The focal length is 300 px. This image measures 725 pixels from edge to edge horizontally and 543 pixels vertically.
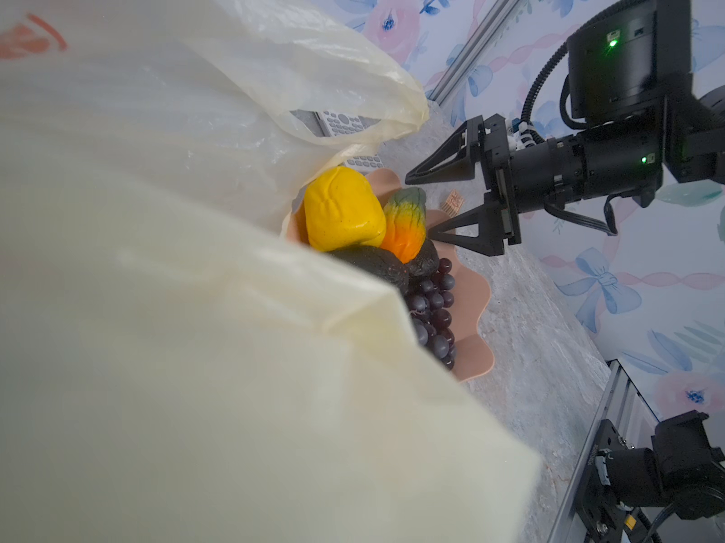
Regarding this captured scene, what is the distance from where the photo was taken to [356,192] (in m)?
0.255

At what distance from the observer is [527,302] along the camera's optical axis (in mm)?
545

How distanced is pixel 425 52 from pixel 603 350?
743 millimetres

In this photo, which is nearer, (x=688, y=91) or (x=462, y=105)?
(x=688, y=91)

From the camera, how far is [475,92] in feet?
2.502

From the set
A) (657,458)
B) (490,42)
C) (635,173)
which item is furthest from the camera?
(490,42)

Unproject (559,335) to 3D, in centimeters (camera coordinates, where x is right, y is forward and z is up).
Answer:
(37.1, 55.1, -11.4)

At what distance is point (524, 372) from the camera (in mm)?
443

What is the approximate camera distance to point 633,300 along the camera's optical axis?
600mm

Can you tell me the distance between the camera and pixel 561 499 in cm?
36.1

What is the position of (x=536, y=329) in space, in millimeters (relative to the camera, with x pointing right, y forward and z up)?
(307, 519, -96)

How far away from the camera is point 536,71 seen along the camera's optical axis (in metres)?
0.659

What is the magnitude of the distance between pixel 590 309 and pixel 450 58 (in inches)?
25.30

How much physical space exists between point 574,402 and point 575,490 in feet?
0.441

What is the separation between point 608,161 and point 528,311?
34.5 cm

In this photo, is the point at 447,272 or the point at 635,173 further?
the point at 447,272

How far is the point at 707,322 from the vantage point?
0.525m
